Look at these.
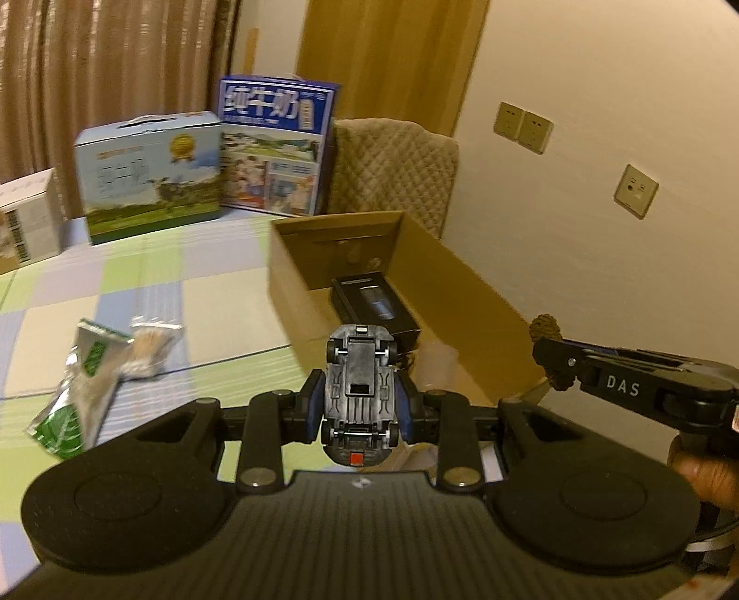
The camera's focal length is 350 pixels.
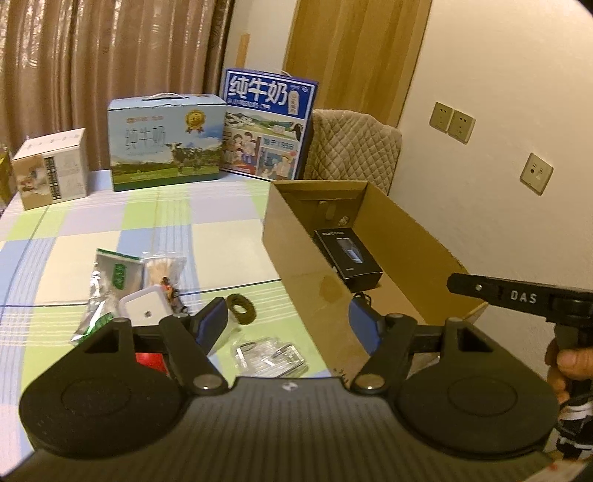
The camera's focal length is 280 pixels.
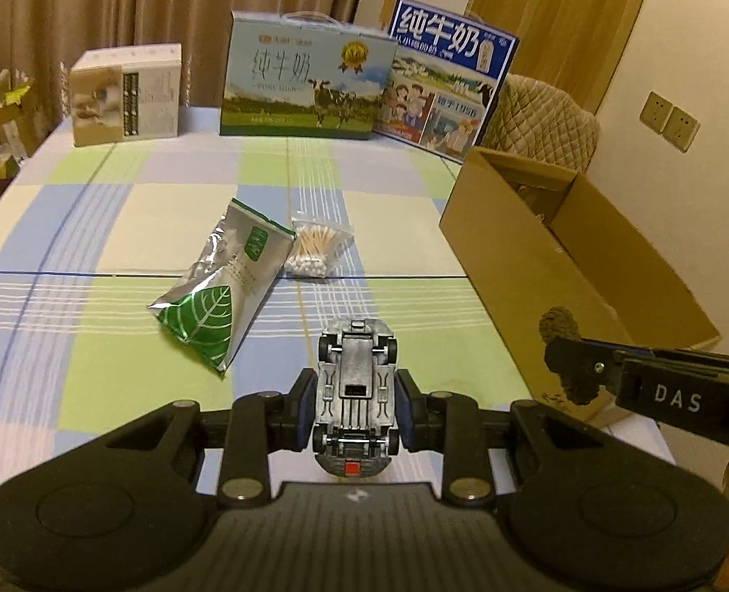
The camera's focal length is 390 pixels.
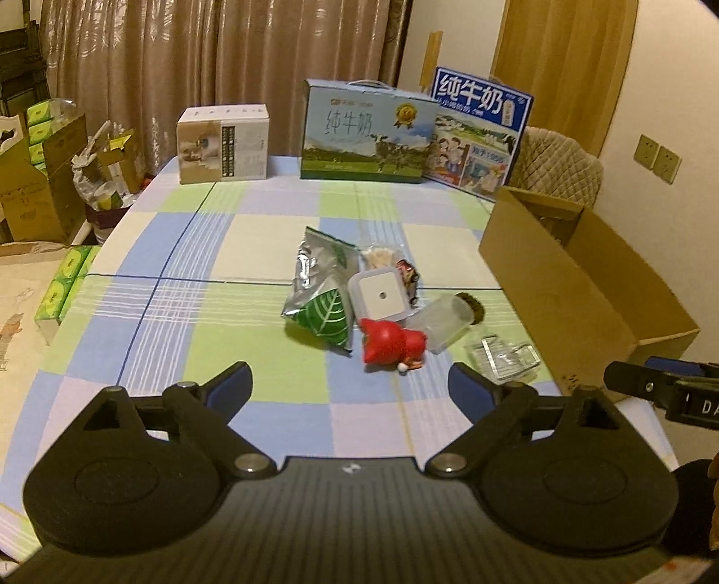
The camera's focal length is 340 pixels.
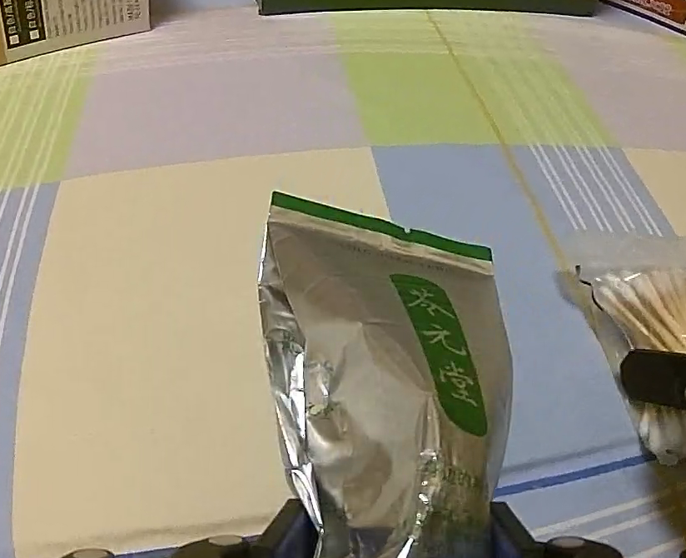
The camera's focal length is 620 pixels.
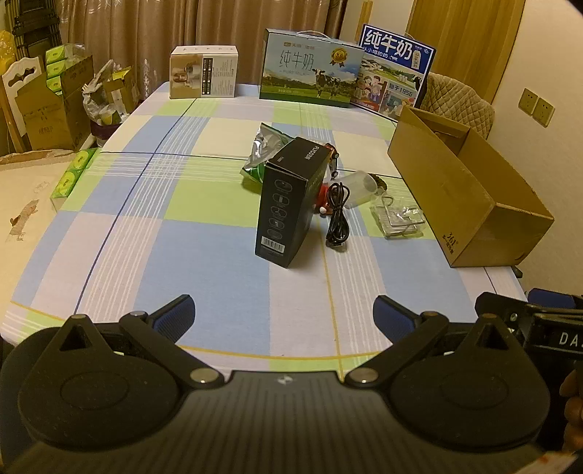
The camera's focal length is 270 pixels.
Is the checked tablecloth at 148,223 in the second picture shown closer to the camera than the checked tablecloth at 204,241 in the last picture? Nope.
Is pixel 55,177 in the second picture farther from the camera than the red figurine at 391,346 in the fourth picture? Yep.
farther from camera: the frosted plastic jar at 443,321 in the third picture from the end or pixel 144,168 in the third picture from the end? Pixel 144,168 in the third picture from the end.
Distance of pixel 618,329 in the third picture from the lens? Approx. 0.258 m.
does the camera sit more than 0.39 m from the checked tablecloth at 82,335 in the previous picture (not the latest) Nope.
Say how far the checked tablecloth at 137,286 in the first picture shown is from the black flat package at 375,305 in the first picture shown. Approx. 0.371 m.
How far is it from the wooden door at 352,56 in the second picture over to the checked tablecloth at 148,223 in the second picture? Approx. 0.737 m.
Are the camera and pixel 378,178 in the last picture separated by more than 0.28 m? Yep.
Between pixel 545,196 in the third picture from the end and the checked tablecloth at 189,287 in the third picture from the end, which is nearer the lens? The checked tablecloth at 189,287 in the third picture from the end.
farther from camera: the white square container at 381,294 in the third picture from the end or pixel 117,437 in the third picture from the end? The white square container at 381,294 in the third picture from the end.
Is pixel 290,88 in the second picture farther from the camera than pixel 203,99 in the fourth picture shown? Nope.
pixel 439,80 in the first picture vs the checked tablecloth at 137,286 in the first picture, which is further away Pixel 439,80 in the first picture.
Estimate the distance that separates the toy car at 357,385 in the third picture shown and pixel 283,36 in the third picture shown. Approx. 0.556 m.
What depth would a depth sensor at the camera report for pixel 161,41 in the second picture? Approx. 1.040 m.
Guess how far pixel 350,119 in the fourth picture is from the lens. Approx. 0.607 m.
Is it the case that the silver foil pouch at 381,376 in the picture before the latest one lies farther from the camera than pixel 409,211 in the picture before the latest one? Nope.
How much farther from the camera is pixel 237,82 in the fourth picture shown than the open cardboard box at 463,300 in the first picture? 0.819 m.
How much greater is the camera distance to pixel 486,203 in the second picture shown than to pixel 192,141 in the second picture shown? Approx. 0.091 m.
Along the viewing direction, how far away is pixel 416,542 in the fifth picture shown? Approx. 0.116 m.
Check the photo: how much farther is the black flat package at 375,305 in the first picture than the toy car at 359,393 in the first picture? Approx. 0.333 m.
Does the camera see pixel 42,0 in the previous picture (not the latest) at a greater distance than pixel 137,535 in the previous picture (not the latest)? Yep.
